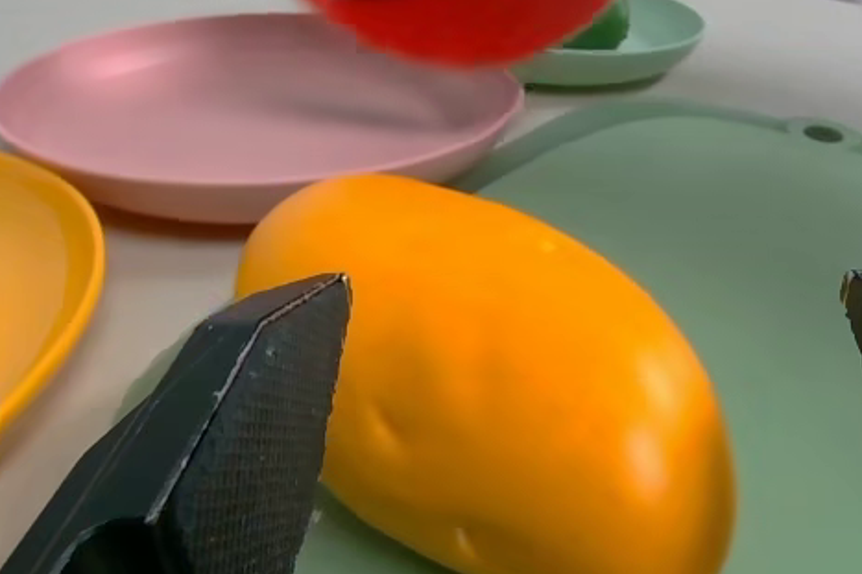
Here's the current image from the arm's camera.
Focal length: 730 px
Not the length, the width: how wide is the mango at column 526, row 429?
(A) 0.01 m
(B) 0.06 m
(C) 0.03 m
(D) 0.02 m

B

Need the closer of the pink plate at column 288, row 120 and the mango at column 526, row 429 to the camera.
(A) the pink plate
(B) the mango

B

Estimate depth: the yellow plate at column 23, row 235.
(A) 0.21 m
(B) 0.41 m

A

Okay, and how long is the mango at column 526, row 429?
(A) 0.18 m
(B) 0.10 m
(C) 0.06 m
(D) 0.33 m

B

